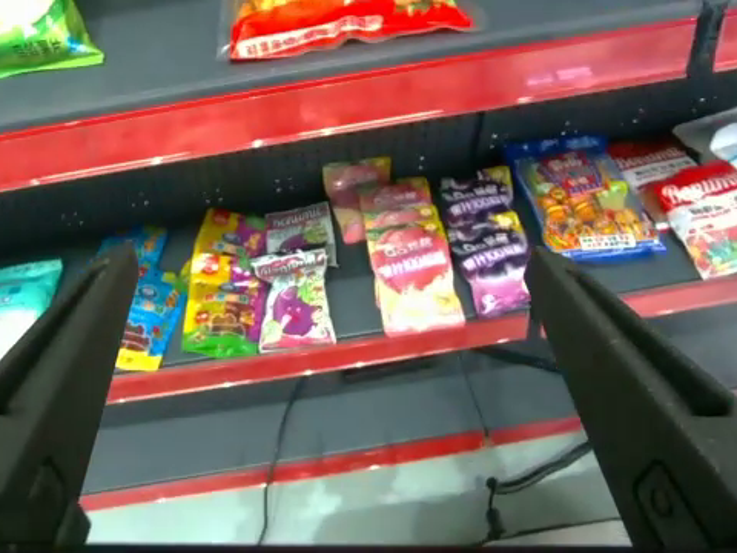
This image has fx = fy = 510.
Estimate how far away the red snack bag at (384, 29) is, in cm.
37.4
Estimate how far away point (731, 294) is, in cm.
71.4
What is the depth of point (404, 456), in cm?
102.7
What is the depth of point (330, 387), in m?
1.070
